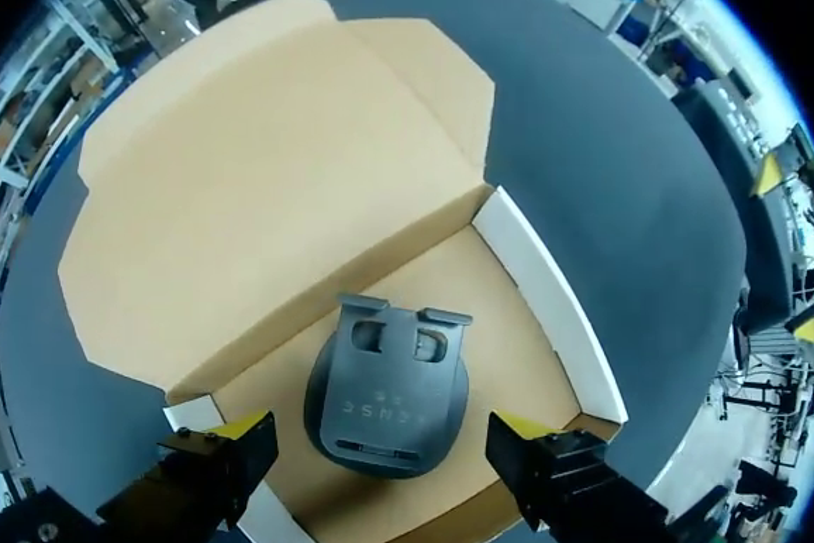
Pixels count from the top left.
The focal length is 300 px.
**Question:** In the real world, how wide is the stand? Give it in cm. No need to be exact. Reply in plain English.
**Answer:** My estimate is 9 centimeters.

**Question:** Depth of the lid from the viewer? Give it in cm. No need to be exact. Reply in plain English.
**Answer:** About 12 centimeters.

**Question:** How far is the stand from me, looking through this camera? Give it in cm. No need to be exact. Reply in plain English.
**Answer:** Depth: 14 centimeters.

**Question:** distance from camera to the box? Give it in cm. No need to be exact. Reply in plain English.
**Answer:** Roughly 15 centimeters.

